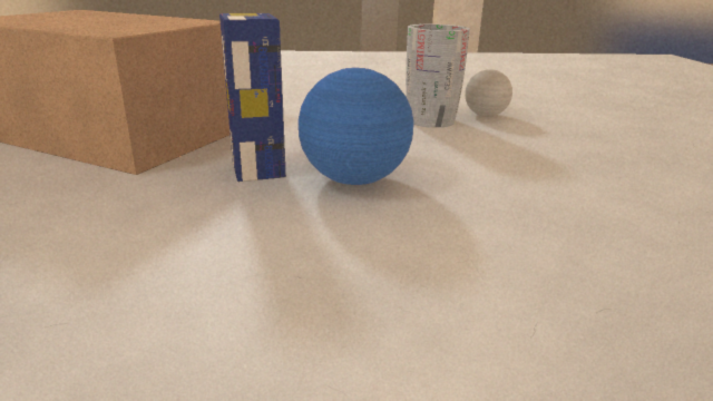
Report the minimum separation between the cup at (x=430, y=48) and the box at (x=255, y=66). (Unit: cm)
around 12.7 cm
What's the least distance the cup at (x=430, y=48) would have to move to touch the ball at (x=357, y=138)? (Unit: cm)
around 9.0 cm
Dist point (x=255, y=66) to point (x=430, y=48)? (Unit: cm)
around 15.7 cm
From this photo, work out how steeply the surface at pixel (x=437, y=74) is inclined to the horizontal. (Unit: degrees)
around 88 deg
